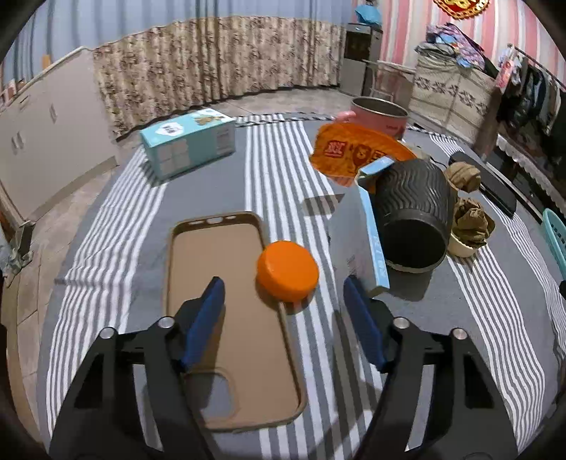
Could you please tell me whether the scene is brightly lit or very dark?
Brightly lit
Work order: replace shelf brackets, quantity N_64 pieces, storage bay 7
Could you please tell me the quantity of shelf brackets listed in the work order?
N_64 pieces
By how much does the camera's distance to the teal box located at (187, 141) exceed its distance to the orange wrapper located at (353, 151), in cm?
approx. 4.8 cm
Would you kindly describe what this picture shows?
A dark two-fingered gripper reaches over a table with a striped cloth, where a brown cutting board, a round orange object, a teal box and a cluster of other items are laid out.
